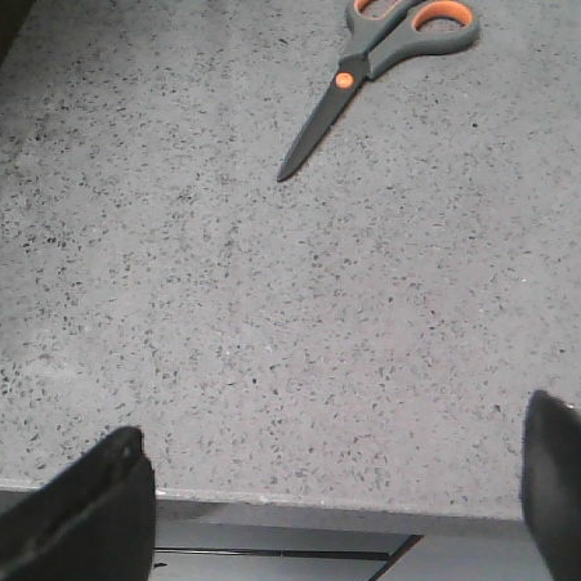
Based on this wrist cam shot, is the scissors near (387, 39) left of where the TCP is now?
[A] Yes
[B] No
[B]

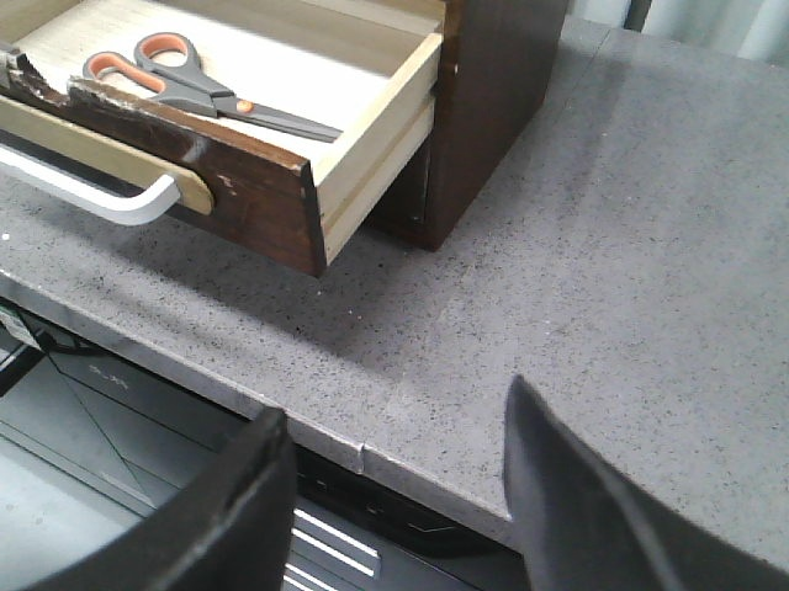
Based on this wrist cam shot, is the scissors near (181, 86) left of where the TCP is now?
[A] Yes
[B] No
[A]

